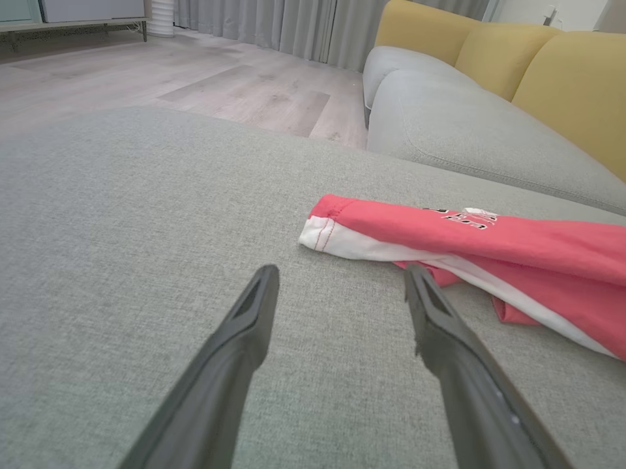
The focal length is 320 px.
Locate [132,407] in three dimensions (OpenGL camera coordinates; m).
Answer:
(-0.072, -0.069, -0.127)

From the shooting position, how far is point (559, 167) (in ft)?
1.953

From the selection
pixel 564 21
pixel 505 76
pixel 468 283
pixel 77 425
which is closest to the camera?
pixel 77 425

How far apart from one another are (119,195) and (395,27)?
2.822m

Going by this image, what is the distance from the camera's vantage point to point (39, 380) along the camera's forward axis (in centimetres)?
13.1

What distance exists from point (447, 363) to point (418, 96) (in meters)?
0.965

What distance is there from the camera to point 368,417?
0.438 ft

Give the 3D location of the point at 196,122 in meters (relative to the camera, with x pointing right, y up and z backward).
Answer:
(-0.134, 0.130, -0.385)

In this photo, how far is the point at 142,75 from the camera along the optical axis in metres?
1.793

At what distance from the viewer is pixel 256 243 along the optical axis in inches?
8.21

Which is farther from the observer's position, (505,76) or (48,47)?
(48,47)

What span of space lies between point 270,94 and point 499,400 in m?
2.094

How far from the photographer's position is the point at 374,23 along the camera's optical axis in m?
3.093

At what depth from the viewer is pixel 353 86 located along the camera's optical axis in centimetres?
262.7

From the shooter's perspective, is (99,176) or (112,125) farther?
(112,125)

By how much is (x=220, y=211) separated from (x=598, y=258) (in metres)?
0.243

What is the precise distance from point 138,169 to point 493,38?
2.172 m

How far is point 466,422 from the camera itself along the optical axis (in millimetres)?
60

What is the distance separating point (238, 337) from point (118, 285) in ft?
0.403

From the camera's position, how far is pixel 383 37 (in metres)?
2.526

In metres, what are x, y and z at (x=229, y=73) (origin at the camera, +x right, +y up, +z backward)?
(-0.542, 1.048, -2.159)

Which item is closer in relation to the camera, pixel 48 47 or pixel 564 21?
pixel 564 21

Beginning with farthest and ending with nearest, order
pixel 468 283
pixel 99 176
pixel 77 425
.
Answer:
pixel 99 176 → pixel 468 283 → pixel 77 425
